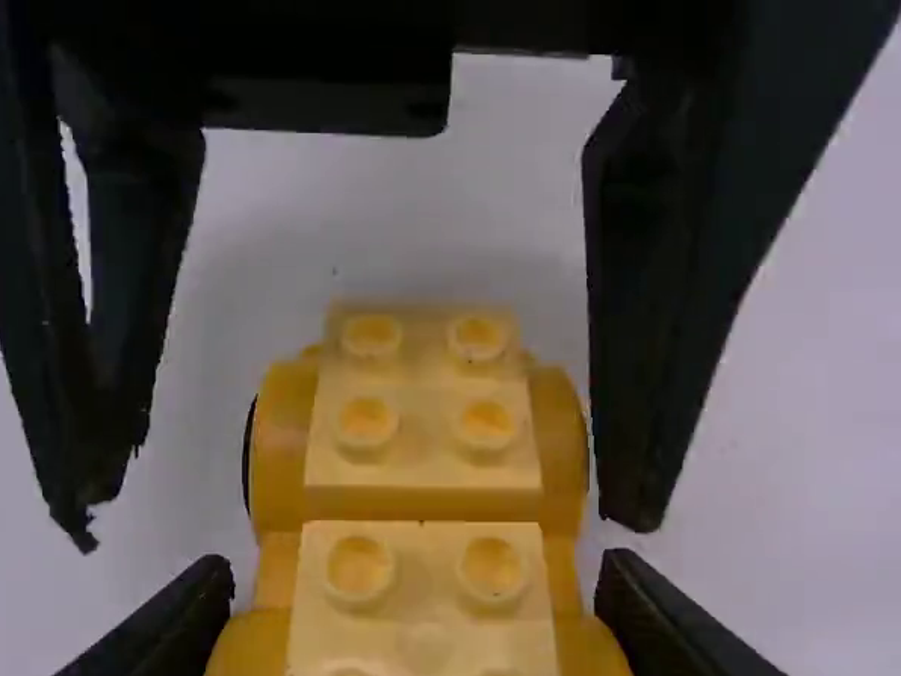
camera to the yellow blocks seen at (425, 614) distance pls
0.070 m
